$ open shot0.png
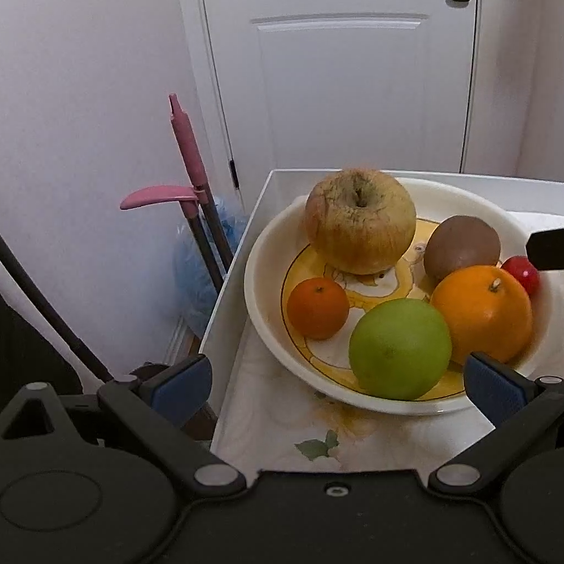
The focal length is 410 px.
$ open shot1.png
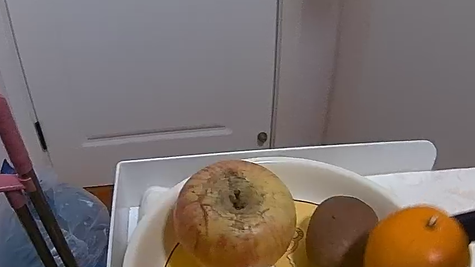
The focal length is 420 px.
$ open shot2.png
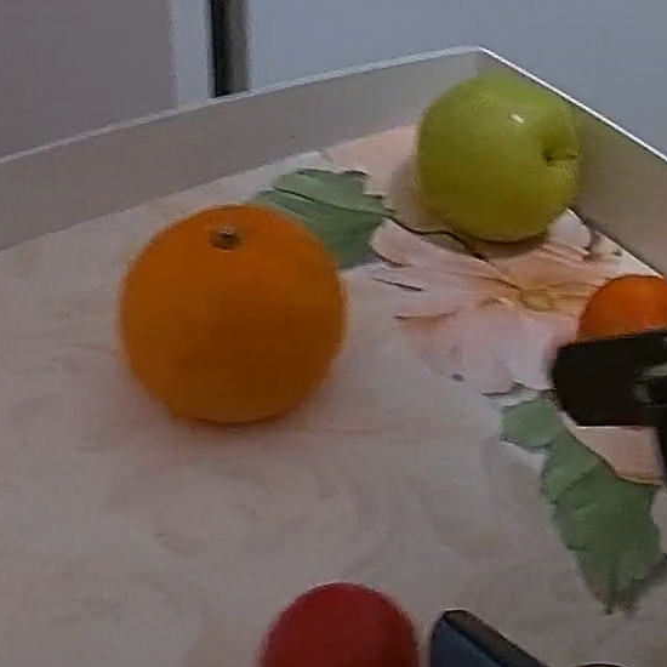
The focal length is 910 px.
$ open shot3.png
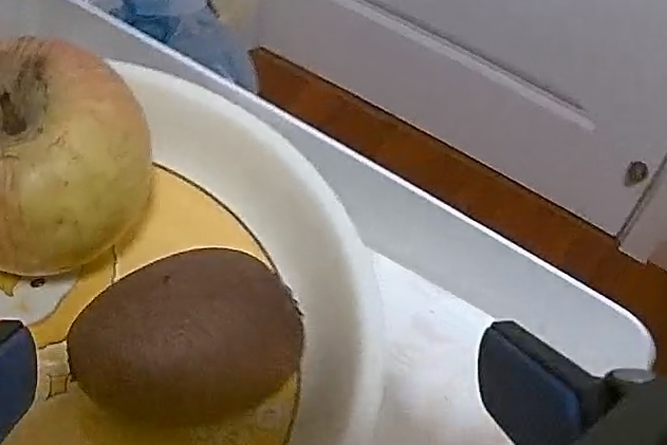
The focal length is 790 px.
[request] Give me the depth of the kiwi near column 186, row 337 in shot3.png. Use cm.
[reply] 19.9 cm
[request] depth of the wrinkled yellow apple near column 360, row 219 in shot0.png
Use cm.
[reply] 24.5 cm
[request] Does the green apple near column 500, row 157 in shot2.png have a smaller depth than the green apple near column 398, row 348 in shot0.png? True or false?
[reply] false
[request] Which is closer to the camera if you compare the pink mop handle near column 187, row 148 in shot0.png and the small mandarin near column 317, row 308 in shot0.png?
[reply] the small mandarin
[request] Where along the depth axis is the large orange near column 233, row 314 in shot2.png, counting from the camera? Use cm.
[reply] 20.9 cm
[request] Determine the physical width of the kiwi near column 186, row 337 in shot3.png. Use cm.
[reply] 6.5 cm
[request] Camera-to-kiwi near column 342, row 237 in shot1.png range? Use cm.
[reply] 24.1 cm
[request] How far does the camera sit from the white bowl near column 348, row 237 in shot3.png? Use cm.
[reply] 23.4 cm
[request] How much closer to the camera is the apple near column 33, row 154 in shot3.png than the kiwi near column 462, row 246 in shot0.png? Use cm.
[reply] 4.9 cm
